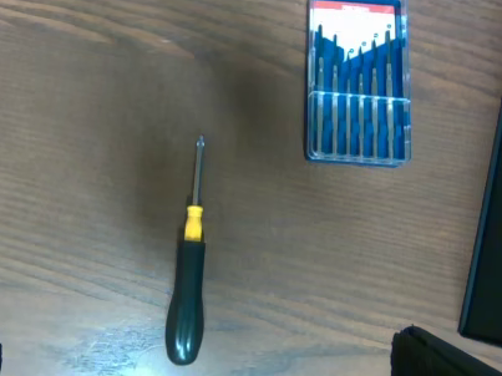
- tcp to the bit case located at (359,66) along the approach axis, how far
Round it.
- Around 24 cm.
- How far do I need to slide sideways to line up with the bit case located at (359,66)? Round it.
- Right by 12 cm.
